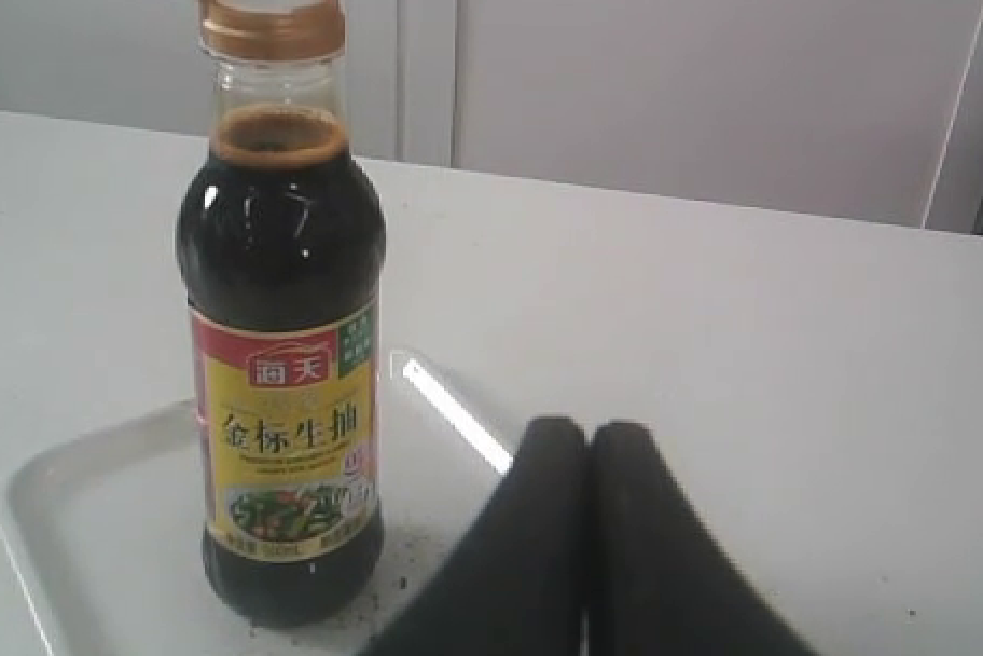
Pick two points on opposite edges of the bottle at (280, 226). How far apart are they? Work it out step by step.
True size: about 6.4 cm
Opposite edges: (177, 247), (380, 207)
Size in the image = sqrt((380 - 177)^2 + (247 - 207)^2) = 207 px
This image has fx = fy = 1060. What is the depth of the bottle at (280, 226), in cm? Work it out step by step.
Distance = focal length * true size / size in the image = 1060 * 6.4 / 207 = 32.8 cm
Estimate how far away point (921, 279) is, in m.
0.681
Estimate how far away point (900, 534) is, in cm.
47.0
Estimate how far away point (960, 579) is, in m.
0.448
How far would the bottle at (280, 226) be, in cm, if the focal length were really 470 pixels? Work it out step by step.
Distance = focal length * true size / size in the image = 470 * 6.4 / 207 = 14.5 cm
